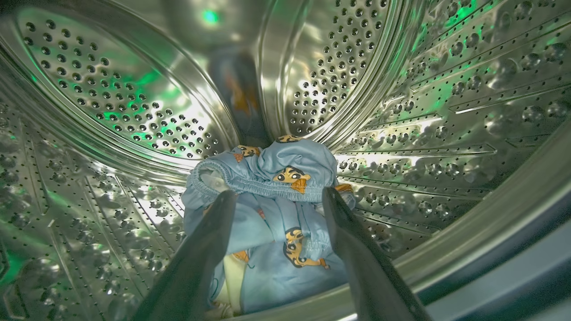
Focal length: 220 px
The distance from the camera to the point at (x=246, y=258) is 6.8 inches.
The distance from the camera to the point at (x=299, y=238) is 6.7 inches.
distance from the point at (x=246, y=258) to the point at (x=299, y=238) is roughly 1.8 inches
